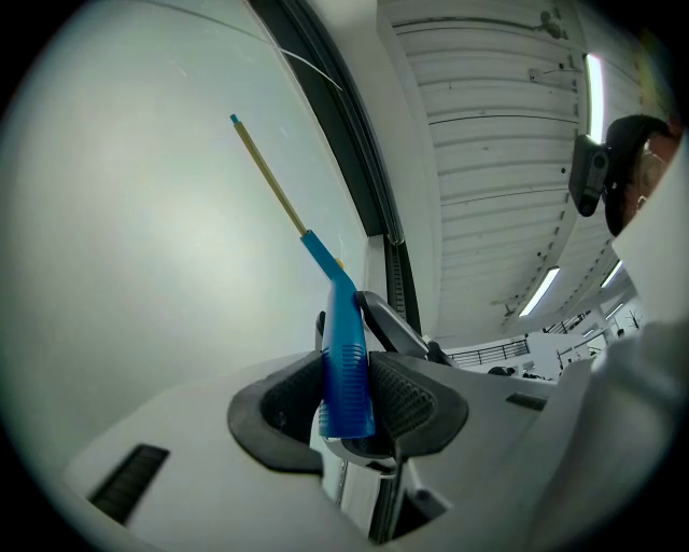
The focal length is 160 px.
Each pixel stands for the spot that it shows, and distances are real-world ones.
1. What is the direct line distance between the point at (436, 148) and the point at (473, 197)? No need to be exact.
Around 588mm
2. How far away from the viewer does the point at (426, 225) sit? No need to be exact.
Around 1256mm
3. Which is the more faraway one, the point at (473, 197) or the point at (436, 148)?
The point at (473, 197)
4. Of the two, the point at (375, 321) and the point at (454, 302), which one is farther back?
The point at (454, 302)
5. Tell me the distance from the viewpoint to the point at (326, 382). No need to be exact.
Around 84mm
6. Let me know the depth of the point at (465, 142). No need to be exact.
Around 885mm
